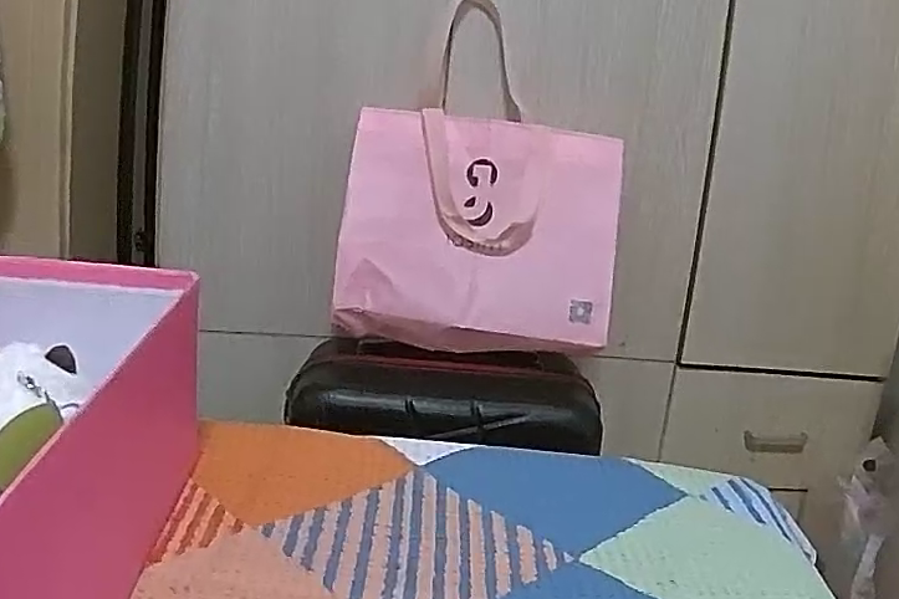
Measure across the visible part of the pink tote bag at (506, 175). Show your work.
Real size ≈ 31.4 cm
Edges: (351, 161), (621, 186)
Apparent size = √((621 − 351)² + (186 − 161)²) = 271 px
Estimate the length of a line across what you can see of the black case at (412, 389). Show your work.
Real size ≈ 34.5 cm
Edges: (293, 379), (598, 405)
Apparent size = √((598 − 293)² + (405 − 379)²) = 306 px
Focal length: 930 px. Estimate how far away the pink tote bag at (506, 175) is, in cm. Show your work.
Distance = focal length × real size ÷ apparent size = 930 × 31.4 ÷ 271 = 107.8 cm
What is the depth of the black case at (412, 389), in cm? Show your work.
Distance = focal length × real size ÷ apparent size = 930 × 34.5 ÷ 306 = 104.9 cm
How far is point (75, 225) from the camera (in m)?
1.23
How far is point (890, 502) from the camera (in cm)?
127.3
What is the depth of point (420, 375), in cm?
105.1
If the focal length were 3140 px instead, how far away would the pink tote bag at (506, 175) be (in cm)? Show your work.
Distance = focal length × real size ÷ apparent size = 3140 × 31.4 ÷ 271 = 363.8 cm
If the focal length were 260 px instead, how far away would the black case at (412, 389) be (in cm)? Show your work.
Distance = focal length × real size ÷ apparent size = 260 × 34.5 ÷ 306 = 29.3 cm
